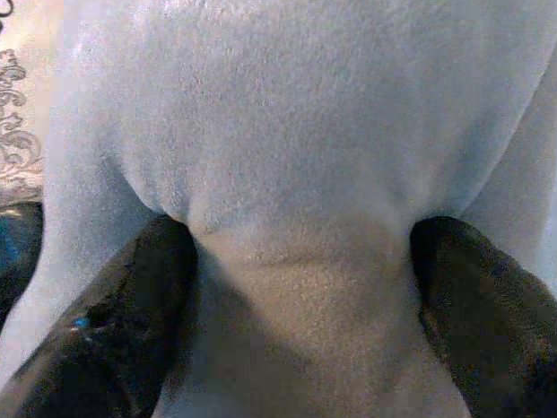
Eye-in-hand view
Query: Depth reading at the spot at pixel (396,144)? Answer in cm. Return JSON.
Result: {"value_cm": 6.8}
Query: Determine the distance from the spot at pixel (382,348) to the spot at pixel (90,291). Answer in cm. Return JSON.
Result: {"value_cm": 6.1}
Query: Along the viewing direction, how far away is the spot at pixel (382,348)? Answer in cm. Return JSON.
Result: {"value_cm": 8.2}
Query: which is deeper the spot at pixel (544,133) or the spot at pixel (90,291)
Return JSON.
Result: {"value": "spot at pixel (544,133)"}
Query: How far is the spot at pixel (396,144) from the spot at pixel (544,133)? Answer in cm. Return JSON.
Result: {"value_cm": 5.0}
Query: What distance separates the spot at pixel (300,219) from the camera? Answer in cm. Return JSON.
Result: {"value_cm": 7.1}
